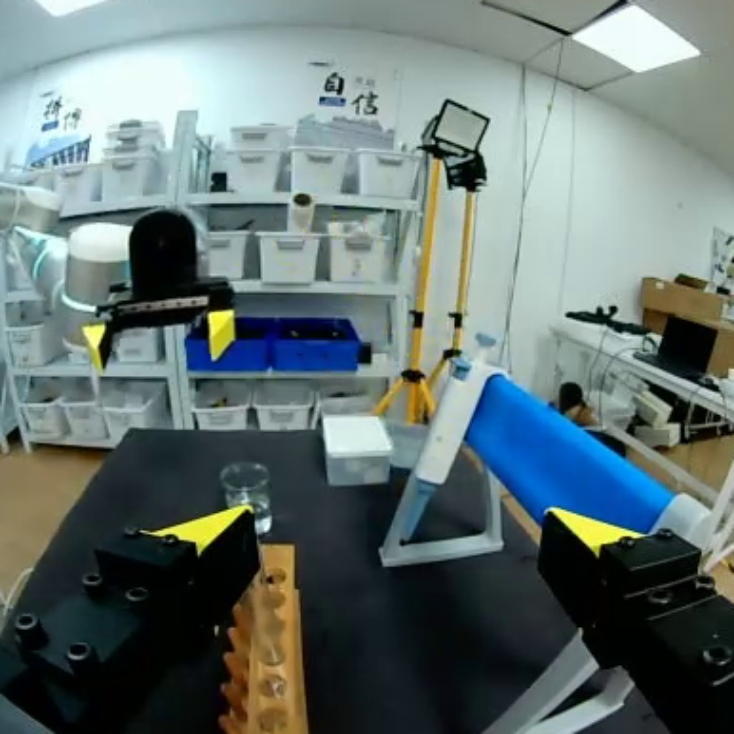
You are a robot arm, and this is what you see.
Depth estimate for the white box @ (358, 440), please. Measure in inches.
The camera is 25.6 inches from the white box @ (358, 440).
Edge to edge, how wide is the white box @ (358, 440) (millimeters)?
105 millimeters or so.
